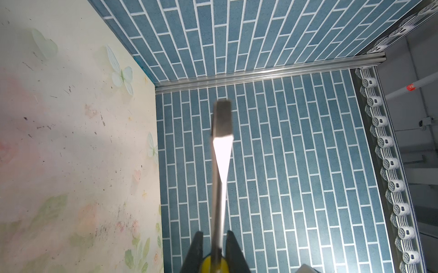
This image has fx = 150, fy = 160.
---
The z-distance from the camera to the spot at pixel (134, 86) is forty-six centimetres.
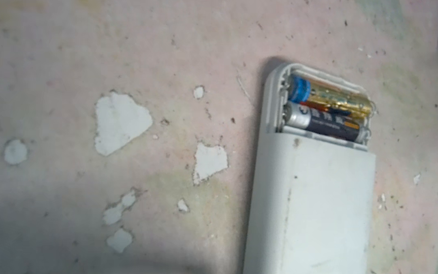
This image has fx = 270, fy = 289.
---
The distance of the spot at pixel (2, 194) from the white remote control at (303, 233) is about ten centimetres.
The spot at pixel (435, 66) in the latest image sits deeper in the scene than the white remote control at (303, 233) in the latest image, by seven centimetres.
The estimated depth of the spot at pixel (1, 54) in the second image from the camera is eight centimetres.
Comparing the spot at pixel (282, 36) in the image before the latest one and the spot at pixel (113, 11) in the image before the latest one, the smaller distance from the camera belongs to the spot at pixel (113, 11) in the image before the latest one.
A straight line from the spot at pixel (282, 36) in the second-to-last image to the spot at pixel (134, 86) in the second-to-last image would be forty-nine centimetres long.
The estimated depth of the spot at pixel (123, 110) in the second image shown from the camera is nine centimetres.
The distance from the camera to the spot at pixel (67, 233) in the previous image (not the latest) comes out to twenty-three centimetres.
